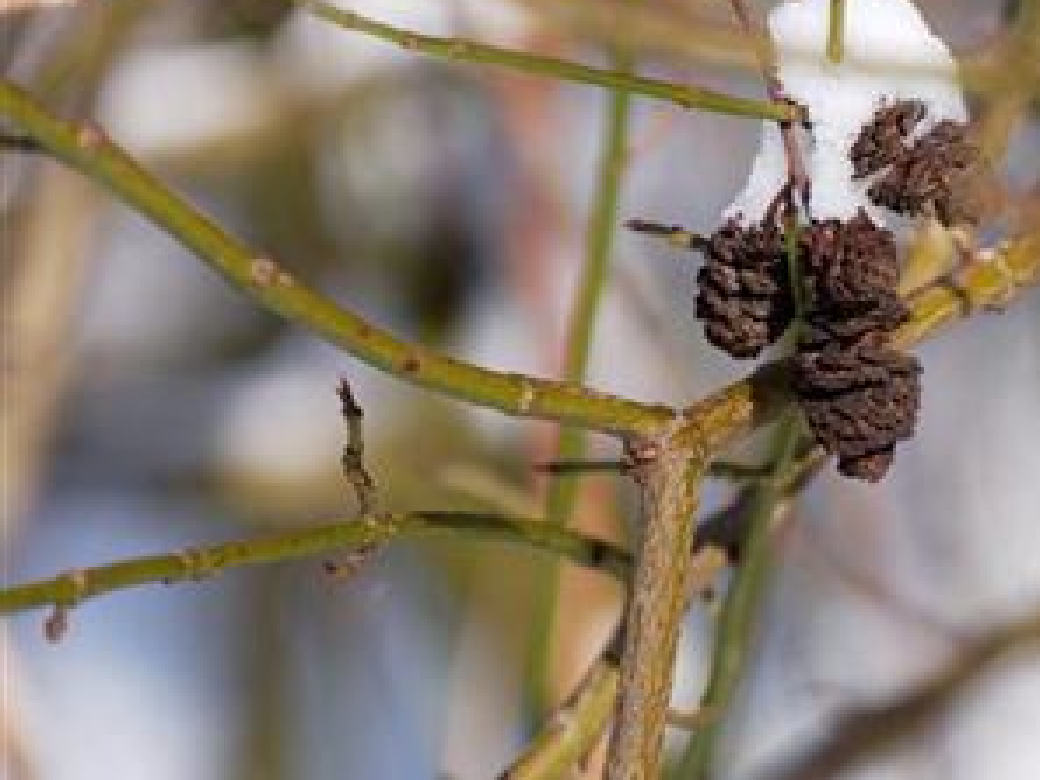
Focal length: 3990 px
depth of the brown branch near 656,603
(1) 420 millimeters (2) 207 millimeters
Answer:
(1)
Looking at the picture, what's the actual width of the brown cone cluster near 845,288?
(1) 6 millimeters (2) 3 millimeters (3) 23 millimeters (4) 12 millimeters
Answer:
(3)
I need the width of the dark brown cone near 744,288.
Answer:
10 millimeters
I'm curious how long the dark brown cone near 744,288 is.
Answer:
14 millimeters
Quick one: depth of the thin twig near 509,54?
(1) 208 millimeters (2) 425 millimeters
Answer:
(2)
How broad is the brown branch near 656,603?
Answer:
6 millimeters
